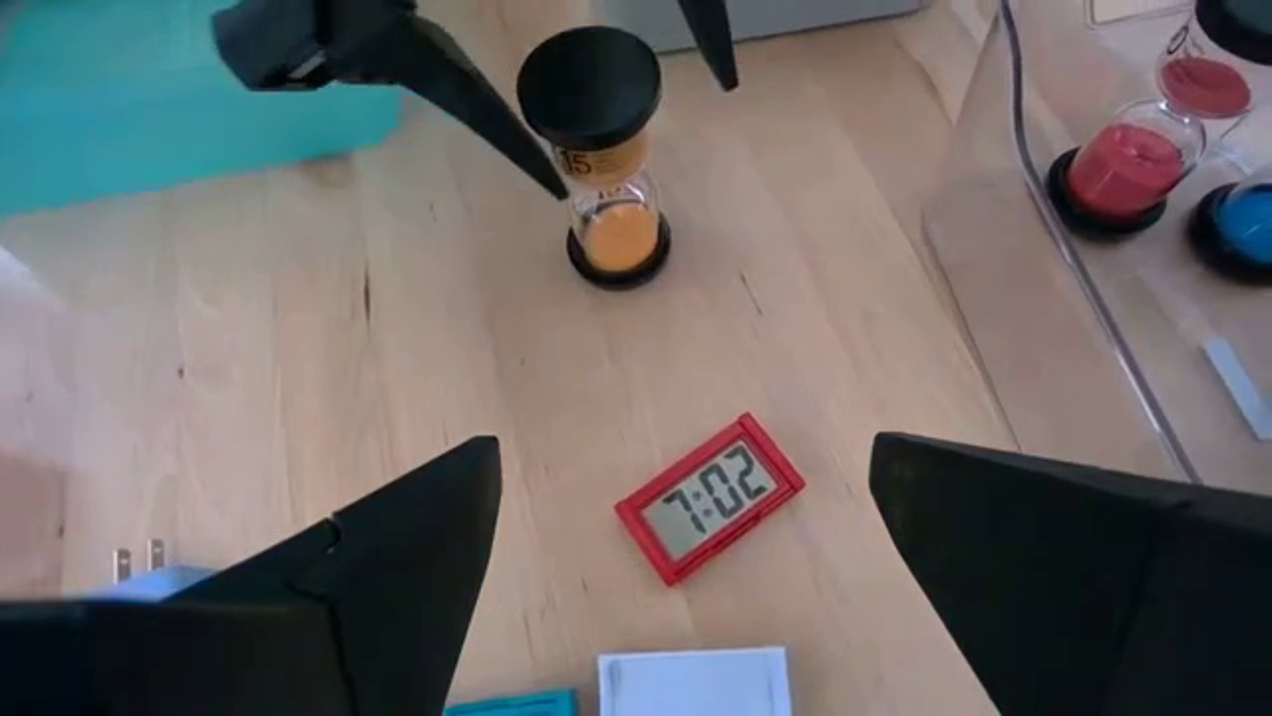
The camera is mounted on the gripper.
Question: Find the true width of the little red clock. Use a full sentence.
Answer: The breadth of the little red clock is about 0.035 metres.

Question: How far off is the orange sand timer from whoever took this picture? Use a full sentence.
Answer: The distance from the camera to the orange sand timer comes out to 0.215 metres.

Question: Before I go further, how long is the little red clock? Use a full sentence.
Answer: Measured end to end, the little red clock is approximately 0.062 metres.

